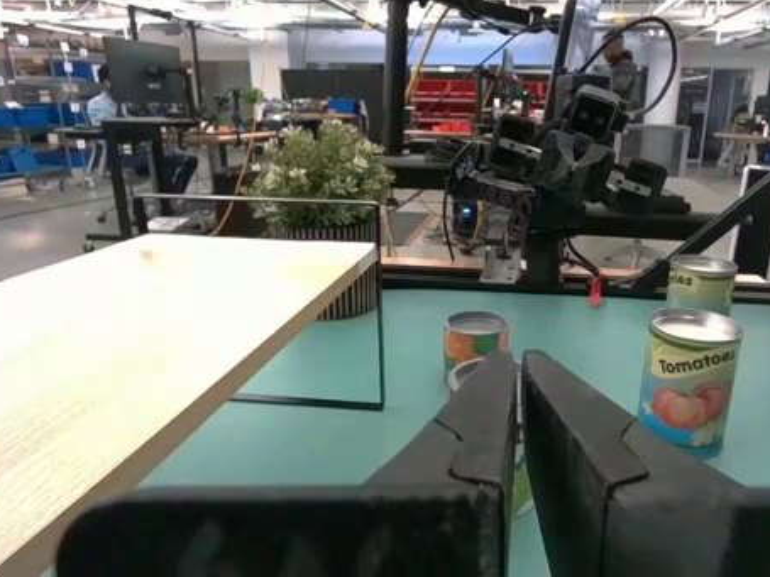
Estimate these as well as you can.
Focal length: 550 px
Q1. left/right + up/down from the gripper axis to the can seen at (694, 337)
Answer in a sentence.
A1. The in-plane displacement from the gripper axis to the can seen at (694, 337) amounts to 6.0 in to the right and 4.7 in down.

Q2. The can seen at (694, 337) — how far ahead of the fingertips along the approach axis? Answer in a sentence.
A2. Measured along the approach axis, the fingertips are short of the can seen at (694, 337) by 10.3 in.

